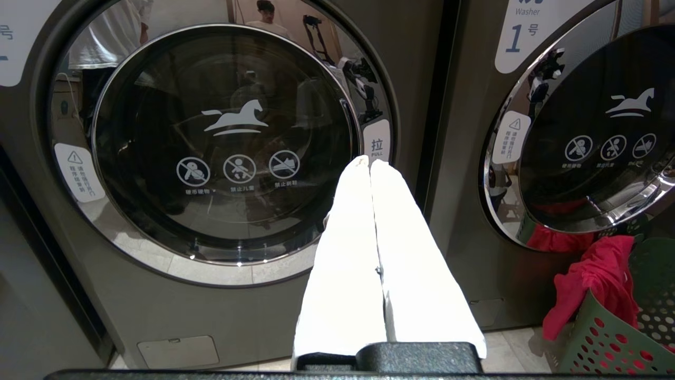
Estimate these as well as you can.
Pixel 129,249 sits 62.7 cm from the camera.
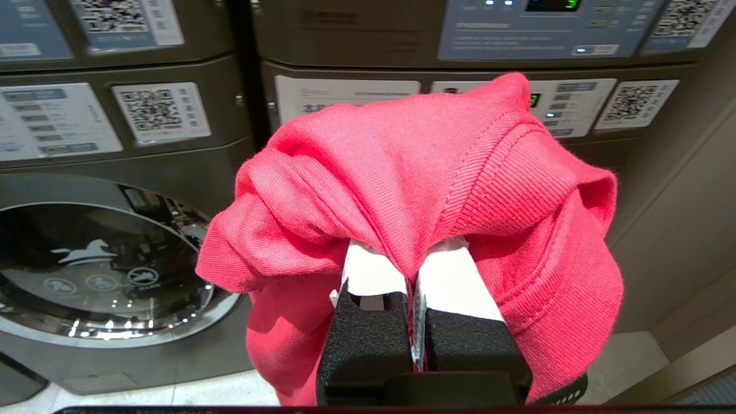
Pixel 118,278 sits 75.8 cm from the camera.
